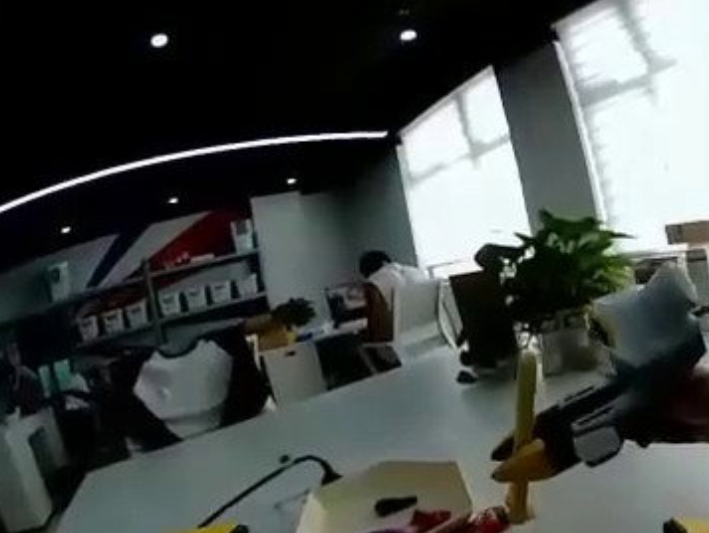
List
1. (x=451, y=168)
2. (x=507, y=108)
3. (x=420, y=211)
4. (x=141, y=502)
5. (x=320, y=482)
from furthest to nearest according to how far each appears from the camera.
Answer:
(x=420, y=211), (x=451, y=168), (x=507, y=108), (x=141, y=502), (x=320, y=482)

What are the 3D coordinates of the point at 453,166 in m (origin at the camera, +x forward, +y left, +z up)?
(3.722, -0.873, 0.945)

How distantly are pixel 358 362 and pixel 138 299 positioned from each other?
323.5cm

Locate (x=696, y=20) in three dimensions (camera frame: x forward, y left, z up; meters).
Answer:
(1.460, -1.720, 1.545)

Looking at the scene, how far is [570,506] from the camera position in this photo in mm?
332

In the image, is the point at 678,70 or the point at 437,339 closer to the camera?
the point at 678,70

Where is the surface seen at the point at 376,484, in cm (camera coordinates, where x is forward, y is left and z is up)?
(49.3, -1.9, -28.1)

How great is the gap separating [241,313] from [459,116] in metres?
3.228

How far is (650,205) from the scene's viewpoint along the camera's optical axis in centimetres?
200.6

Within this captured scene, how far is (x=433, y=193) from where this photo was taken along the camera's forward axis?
4.071 metres

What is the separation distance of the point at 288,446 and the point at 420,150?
383.5 cm

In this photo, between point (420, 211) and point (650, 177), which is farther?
point (420, 211)

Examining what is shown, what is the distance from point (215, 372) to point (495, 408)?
0.820 meters

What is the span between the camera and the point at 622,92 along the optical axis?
80.59 inches

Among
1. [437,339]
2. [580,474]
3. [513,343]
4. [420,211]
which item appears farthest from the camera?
[420,211]

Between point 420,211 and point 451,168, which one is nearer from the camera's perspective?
point 451,168

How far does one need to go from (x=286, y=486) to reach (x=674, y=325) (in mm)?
571

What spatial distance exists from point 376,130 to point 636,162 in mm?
2647

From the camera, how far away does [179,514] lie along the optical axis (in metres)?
0.545

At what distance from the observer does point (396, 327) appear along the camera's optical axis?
8.146 feet

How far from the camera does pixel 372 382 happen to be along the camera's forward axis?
3.797 feet

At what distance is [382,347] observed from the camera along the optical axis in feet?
8.329

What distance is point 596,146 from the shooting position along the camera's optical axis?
2303mm
